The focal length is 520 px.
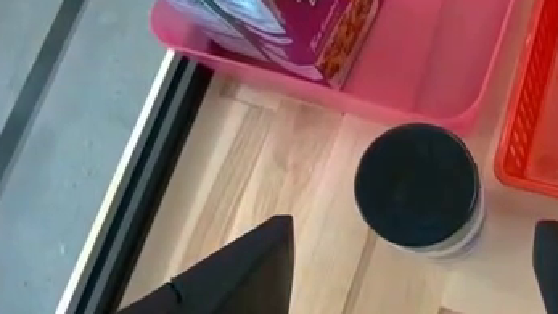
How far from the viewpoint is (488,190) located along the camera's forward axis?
0.271 m

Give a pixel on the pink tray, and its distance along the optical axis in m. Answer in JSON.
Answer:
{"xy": [444, 31], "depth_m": 0.300}

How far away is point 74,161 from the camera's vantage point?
1.428 metres

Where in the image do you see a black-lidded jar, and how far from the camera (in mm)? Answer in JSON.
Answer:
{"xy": [415, 189], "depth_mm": 177}

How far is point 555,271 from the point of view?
0.090 meters

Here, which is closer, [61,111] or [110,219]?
[110,219]

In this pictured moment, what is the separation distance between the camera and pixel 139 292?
33.7cm

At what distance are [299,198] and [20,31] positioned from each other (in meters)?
1.555

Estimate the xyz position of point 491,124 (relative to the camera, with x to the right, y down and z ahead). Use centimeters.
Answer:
(12.0, -1.8, 28.0)

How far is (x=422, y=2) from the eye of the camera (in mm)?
310

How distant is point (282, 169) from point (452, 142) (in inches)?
6.14

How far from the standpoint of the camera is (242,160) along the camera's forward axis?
13.05 inches

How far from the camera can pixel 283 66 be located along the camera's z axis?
0.298 meters

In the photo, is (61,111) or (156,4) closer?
(156,4)

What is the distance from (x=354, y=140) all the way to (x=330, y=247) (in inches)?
2.50

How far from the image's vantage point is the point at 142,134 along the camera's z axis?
1.130ft

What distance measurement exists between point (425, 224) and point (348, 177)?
5.10 inches

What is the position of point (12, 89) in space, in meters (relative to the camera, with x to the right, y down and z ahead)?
(-0.728, -0.189, 1.580)
